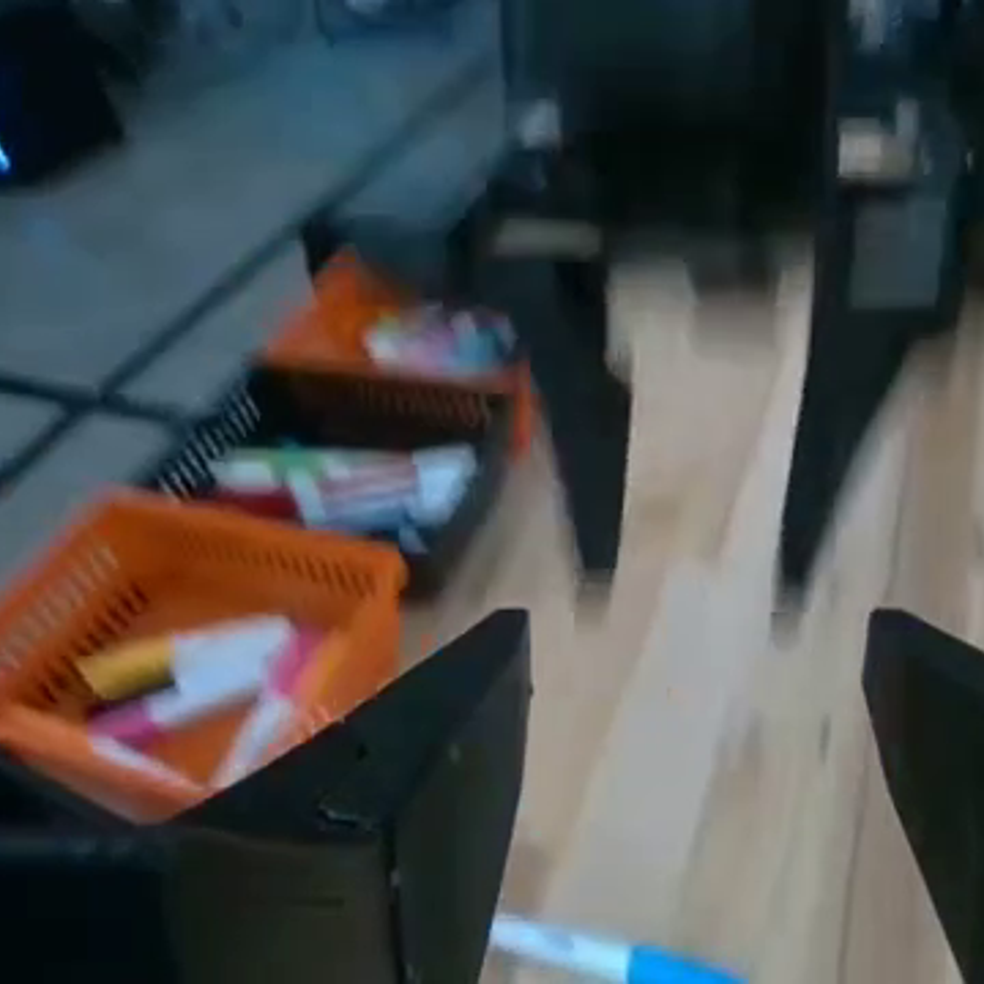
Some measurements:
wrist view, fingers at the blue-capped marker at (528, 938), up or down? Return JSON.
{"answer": "down"}

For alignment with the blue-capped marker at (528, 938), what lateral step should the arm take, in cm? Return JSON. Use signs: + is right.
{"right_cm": -4.2}

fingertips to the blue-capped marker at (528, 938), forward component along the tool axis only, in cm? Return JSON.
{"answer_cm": 12.7}

